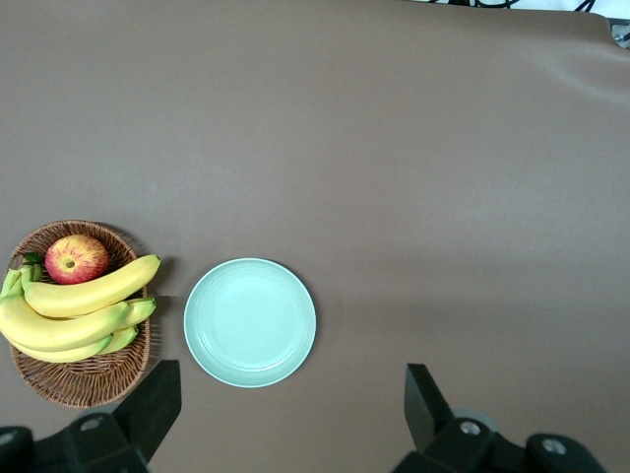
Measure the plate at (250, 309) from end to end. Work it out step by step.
True size ≈ 19.7 cm
Edge pixels: (184, 323), (315, 323)
Size in pixels = 315 − 184 = 131 px
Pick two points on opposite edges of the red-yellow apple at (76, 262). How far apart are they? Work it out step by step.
True size ≈ 6.6 cm
Edge pixels: (68, 235), (83, 281)
Size in pixels = √((83 − 68)² + (281 − 235)²) = 48 px
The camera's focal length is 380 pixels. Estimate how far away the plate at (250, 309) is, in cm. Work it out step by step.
Depth = focal length × true size ÷ size in pixels = 380 × 19.7 ÷ 131 = 57.1 cm
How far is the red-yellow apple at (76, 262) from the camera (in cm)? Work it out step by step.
Depth = focal length × true size ÷ size in pixels = 380 × 6.6 ÷ 48 = 52.2 cm
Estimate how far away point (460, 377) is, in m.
0.614
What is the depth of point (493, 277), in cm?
60.8
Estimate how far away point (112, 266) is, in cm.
56.8
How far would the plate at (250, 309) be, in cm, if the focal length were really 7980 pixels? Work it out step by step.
Depth = focal length × true size ÷ size in pixels = 7980 × 19.7 ÷ 131 = 1200.0 cm
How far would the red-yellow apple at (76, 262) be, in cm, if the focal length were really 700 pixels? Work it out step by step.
Depth = focal length × true size ÷ size in pixels = 700 × 6.6 ÷ 48 = 96.2 cm
